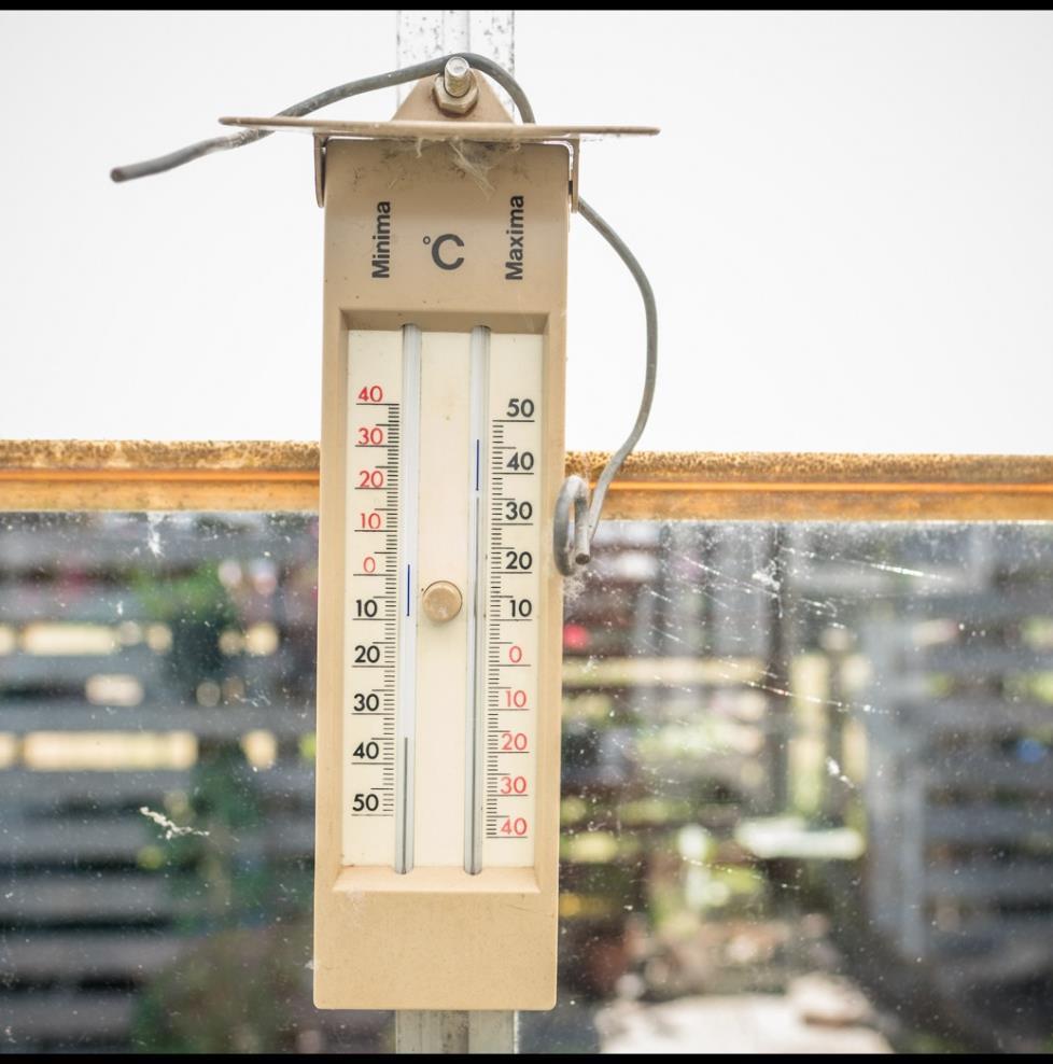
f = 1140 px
what's the real distance the thermometer at (441, 534) to the point at (545, 707)
Measure in cm. A rough figure will do. 5
how far the point at (843, 800) from the point at (734, 725)
Measure in cm. A rough figure will do. 4
Tell me the distance from the camera to the thermometer at (441, 534). Measure in cm. A rough figure will do. 28
I'd like to know which is nearer the camera: the point at (545, 707) or the point at (734, 725). point at (545, 707)
I need to know if the point at (399, 875) is closer than 40 cm to the camera. Yes or no? Yes
Is it more than 80 cm from the camera to the point at (843, 800)? Yes or no? No
